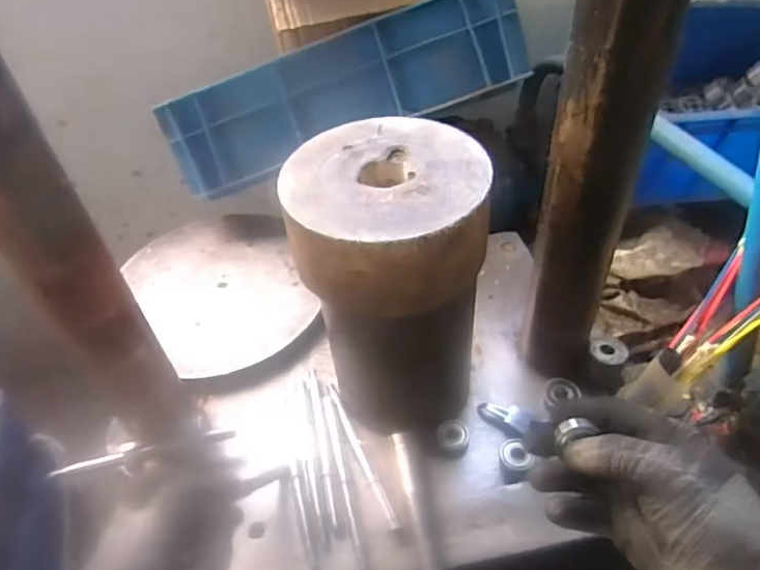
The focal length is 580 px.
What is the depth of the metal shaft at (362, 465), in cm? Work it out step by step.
Edges: (326, 384), (397, 529)
Actual span ≈ 14.7 cm
Span in pixels = √((397 - 326)² + (529 - 384)²) = 161 px
Depth = focal length × actual span / span in pixels = 580 × 14.7 / 161 = 53.0 cm
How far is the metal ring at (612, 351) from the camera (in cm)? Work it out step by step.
Edges: (589, 351), (629, 352)
Actual span ≈ 3.9 cm
Span in pixels = √((629 - 589)² + (352 - 351)²) = 40 px
Depth = focal length × actual span / span in pixels = 580 × 3.9 / 40 = 56.5 cm
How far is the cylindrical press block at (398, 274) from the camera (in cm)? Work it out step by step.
Edges: (388, 115), (388, 432)
Actual span ≈ 26.7 cm
Span in pixels = 432 - 115 = 317 px
Depth = focal length × actual span / span in pixels = 580 × 26.7 / 317 = 48.9 cm
